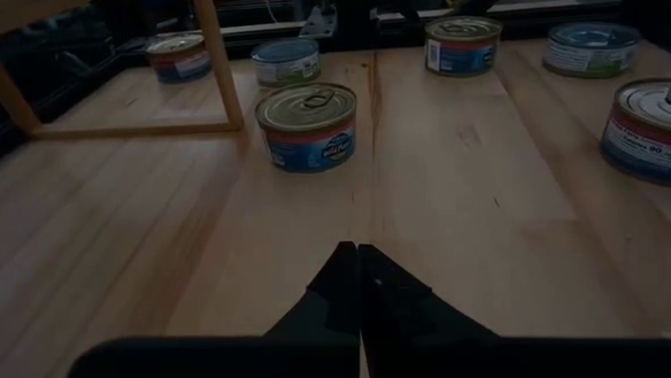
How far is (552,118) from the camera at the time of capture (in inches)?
13.36

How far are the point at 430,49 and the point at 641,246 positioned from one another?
29.9cm

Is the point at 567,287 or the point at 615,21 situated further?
the point at 615,21

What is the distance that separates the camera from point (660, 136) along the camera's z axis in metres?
0.243

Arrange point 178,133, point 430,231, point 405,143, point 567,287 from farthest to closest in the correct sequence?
point 178,133 > point 405,143 > point 430,231 > point 567,287

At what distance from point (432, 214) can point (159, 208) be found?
0.206m

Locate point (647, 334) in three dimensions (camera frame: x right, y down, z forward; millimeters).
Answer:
(148, 69, 176)

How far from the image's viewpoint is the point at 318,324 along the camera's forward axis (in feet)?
0.198

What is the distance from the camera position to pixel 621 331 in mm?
178

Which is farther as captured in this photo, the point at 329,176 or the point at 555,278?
the point at 329,176

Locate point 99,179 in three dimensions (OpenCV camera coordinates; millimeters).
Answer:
(-212, -8, 328)

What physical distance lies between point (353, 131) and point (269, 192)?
0.086 m

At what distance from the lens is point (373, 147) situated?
32.9 cm

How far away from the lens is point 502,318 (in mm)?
189

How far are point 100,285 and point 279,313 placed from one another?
12.1 cm

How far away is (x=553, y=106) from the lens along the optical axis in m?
0.356

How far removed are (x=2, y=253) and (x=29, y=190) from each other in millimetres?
84

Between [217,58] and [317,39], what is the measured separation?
0.755ft

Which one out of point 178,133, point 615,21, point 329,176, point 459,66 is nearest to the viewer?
point 329,176

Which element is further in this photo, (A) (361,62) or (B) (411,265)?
(A) (361,62)

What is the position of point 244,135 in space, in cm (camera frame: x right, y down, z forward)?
(-9.0, -5.3, 36.7)

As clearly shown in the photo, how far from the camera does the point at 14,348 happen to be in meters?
0.199

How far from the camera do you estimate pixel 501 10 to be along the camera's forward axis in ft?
1.752
